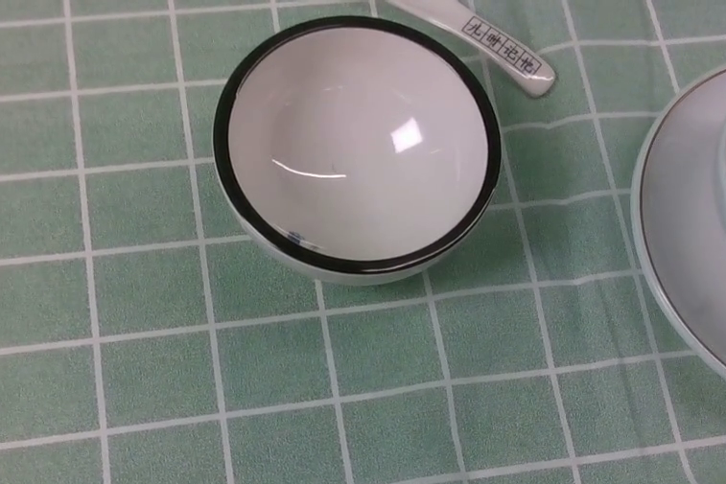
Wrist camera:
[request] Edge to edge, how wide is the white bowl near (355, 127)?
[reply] 4 inches
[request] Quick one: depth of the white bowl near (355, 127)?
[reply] 15 inches
